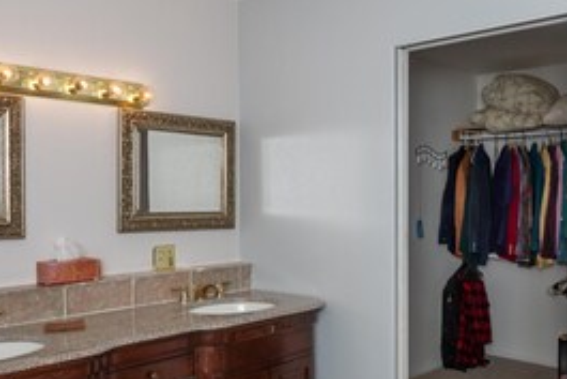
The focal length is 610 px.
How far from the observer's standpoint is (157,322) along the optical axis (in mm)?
2477

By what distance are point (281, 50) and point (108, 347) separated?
1.69 meters

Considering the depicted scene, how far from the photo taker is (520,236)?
4188 millimetres

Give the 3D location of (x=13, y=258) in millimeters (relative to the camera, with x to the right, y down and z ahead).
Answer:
(-1071, 285, 2531)

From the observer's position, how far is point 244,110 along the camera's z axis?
130 inches

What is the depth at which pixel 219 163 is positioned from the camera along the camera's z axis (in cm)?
323

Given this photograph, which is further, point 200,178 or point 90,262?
point 200,178

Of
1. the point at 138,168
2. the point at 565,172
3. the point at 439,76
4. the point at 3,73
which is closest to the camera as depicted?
the point at 3,73

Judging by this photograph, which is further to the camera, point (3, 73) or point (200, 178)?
point (200, 178)

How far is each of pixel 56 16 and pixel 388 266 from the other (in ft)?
5.70

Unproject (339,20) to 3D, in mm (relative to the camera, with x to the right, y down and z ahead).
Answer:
(260, -746, 2835)

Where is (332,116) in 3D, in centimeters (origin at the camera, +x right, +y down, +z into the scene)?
(23, -32, 285)

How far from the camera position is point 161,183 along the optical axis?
9.85 ft

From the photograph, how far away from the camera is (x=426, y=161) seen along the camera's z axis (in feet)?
15.7

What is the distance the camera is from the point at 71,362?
1995 millimetres

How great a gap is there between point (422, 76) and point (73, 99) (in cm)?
280

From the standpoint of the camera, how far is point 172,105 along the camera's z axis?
3070 millimetres

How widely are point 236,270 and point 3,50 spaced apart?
1.43 meters

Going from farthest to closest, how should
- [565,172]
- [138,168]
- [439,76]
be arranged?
[439,76] → [565,172] → [138,168]

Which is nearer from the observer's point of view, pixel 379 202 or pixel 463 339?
pixel 379 202

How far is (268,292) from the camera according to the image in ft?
10.2

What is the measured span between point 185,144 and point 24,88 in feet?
2.64

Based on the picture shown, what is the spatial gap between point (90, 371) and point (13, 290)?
0.61 m
